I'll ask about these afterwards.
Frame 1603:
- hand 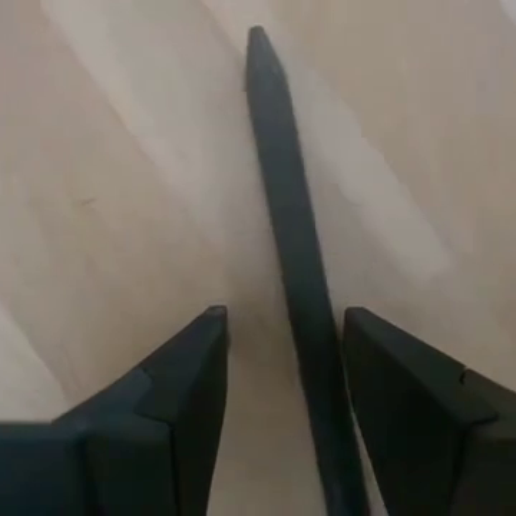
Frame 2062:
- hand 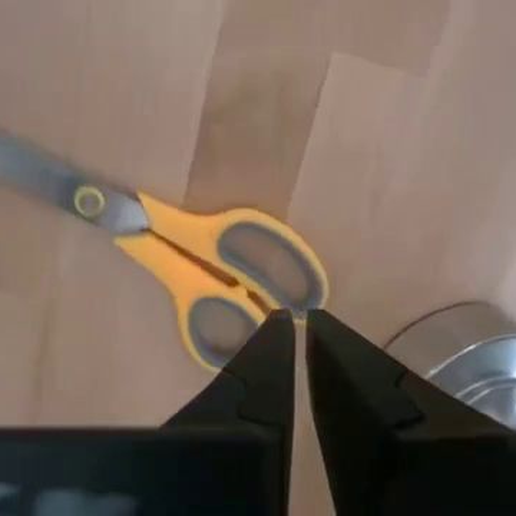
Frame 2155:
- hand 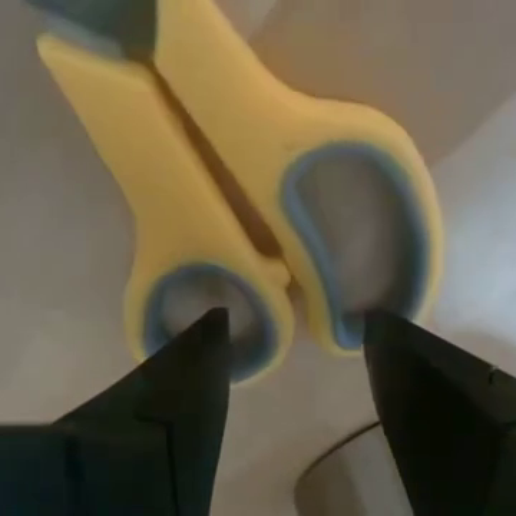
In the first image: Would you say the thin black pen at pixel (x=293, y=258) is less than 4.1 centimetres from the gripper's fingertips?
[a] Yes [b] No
[a] Yes

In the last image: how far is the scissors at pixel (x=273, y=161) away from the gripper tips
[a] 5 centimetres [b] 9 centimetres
[a] 5 centimetres

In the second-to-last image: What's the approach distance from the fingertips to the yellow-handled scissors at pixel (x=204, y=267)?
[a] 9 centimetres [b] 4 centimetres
[a] 9 centimetres

